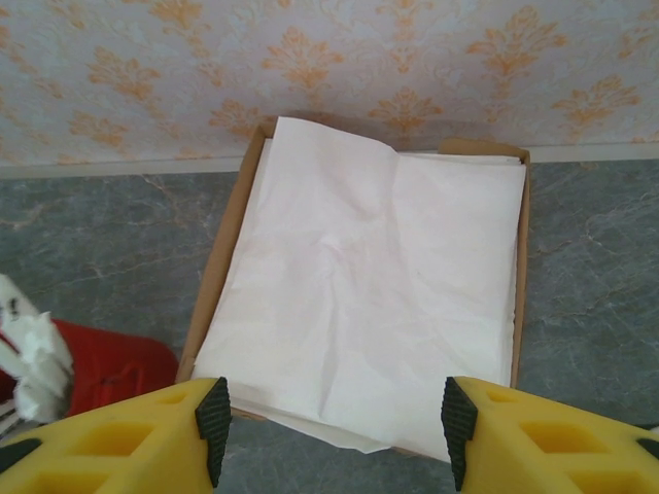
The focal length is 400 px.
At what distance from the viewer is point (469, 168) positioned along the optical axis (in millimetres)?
294

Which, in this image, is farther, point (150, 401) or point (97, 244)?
point (97, 244)

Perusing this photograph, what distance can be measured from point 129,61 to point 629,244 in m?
0.398

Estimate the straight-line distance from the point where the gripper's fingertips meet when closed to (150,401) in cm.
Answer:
3.9

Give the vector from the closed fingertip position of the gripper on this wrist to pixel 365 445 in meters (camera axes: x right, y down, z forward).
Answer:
(0.019, 0.089, 0.154)

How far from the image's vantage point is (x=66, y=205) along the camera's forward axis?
0.400 meters

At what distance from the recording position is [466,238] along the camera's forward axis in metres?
0.280

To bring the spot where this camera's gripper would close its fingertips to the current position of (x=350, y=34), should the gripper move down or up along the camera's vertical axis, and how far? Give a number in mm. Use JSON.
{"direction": "up", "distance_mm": 172}

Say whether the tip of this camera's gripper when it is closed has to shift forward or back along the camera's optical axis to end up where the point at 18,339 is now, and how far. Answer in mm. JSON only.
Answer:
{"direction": "forward", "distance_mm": 52}

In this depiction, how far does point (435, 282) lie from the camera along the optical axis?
0.273 m

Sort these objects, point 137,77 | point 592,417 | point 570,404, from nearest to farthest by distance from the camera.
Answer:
point 592,417, point 570,404, point 137,77

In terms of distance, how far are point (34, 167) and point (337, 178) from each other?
1.153 ft

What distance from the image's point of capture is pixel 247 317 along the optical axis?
0.944ft

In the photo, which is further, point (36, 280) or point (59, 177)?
point (59, 177)

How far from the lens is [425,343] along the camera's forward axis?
25.7 centimetres

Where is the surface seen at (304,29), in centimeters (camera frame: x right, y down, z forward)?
(-1.9, -13.9, 26.0)

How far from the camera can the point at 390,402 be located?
24.4 cm

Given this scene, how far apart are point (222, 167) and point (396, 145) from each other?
0.167 meters

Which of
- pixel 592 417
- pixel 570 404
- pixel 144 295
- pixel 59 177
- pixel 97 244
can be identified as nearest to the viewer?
pixel 592 417

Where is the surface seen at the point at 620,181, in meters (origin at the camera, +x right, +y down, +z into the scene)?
(0.229, -0.050, 0.318)

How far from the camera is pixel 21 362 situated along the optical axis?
0.159 meters

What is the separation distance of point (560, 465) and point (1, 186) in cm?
53.9

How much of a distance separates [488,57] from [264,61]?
156 millimetres

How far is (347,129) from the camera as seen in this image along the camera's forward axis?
0.355 meters

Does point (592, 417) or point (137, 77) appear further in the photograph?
point (137, 77)

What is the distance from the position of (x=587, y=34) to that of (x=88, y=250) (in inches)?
17.10

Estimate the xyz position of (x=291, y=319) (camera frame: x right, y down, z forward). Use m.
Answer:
(-0.029, 0.052, 0.278)
